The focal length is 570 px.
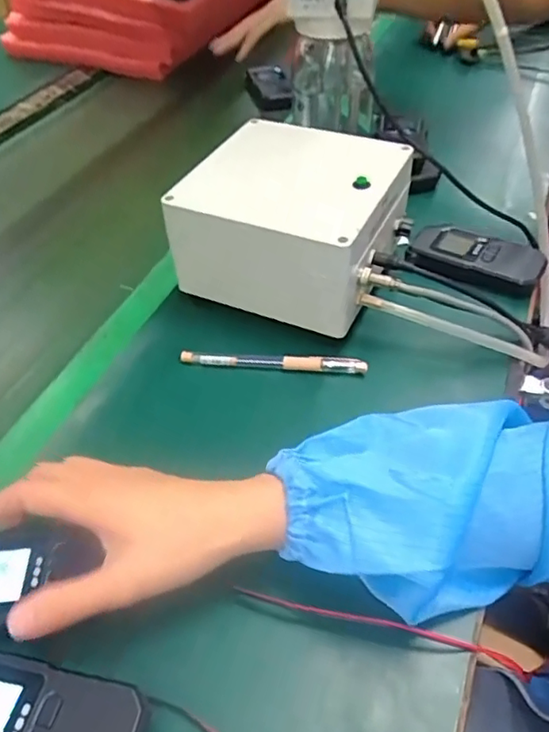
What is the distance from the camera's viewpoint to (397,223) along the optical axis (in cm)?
50.3

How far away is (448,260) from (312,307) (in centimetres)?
15.8

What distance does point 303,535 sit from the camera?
30.7cm

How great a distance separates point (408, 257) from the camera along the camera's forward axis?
53.7 centimetres

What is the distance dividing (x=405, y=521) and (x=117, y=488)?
0.518 ft

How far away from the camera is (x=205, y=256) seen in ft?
1.49

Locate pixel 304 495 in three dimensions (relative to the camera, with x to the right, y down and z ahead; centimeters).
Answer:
(1.6, 7.0, 30.9)

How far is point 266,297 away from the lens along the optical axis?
45.5 centimetres

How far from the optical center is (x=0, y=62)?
0.91 metres

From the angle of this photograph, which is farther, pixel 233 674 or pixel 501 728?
pixel 501 728

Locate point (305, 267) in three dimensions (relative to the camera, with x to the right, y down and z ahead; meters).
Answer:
(0.023, -0.072, 0.419)

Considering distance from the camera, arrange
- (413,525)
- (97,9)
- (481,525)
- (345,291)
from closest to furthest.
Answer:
(413,525) → (481,525) → (345,291) → (97,9)

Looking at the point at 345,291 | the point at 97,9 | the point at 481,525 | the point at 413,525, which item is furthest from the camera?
the point at 97,9

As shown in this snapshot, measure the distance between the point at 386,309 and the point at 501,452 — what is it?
0.16 meters

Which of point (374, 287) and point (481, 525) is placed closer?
point (481, 525)

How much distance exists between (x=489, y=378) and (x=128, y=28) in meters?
0.75

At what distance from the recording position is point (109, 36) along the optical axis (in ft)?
2.84

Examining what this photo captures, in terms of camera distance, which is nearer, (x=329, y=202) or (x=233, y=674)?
(x=233, y=674)

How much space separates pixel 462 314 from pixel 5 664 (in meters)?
0.38

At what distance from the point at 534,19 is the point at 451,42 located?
0.376ft

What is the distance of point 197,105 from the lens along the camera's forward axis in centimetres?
85.4

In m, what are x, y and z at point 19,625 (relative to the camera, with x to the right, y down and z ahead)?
(-0.129, 0.131, 0.290)

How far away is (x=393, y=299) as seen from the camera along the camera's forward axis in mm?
453
